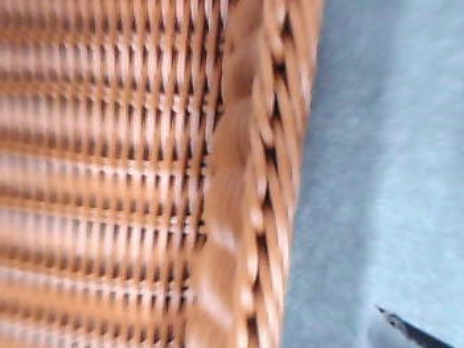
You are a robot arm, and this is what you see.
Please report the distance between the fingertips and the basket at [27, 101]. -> 12.6 cm
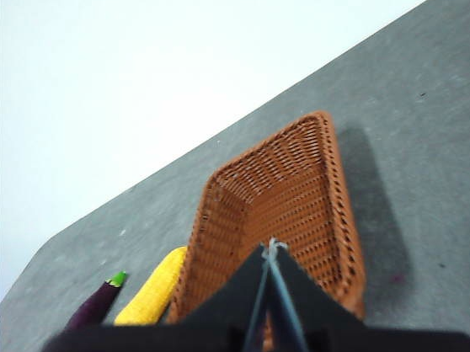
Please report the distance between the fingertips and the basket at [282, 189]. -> 35.5 cm
